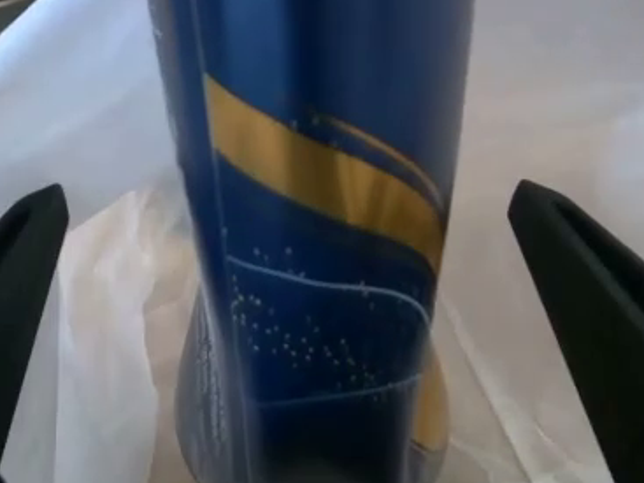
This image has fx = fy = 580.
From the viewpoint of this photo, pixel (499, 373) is 5.9 inches away.
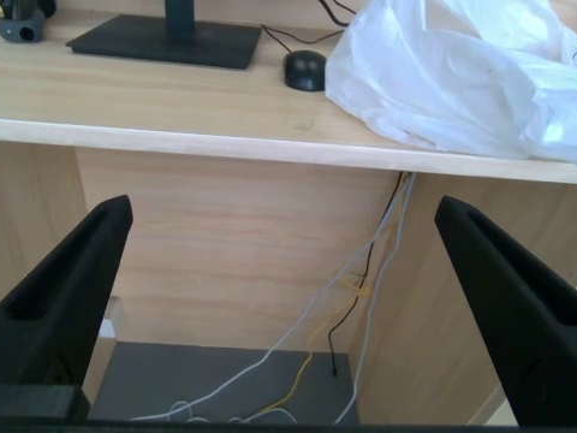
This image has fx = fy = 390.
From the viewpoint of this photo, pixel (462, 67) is 11.8 inches away.
